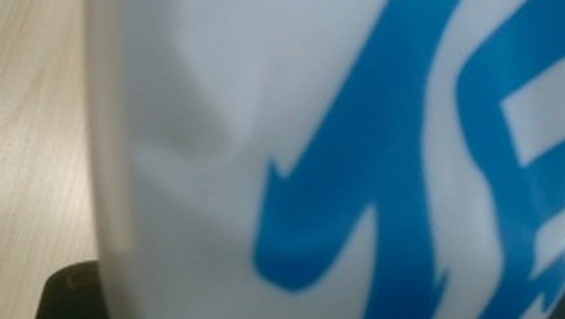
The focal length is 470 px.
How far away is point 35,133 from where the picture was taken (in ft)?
0.666

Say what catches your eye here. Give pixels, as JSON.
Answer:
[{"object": "pouch", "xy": [383, 155]}]

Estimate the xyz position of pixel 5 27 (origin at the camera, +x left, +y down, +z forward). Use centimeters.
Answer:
(10.3, -4.9, 17.0)

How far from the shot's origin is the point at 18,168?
196 millimetres

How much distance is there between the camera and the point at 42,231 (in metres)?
0.225

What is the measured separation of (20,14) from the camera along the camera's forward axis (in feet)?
0.583

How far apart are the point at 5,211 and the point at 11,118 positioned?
0.040 metres

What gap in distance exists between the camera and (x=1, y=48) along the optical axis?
0.170 meters

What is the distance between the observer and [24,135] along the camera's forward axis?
7.72 inches

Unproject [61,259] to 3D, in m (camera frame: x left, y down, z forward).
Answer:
(0.121, 0.055, 0.251)

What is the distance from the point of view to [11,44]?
17.5 cm

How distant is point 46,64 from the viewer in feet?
0.661
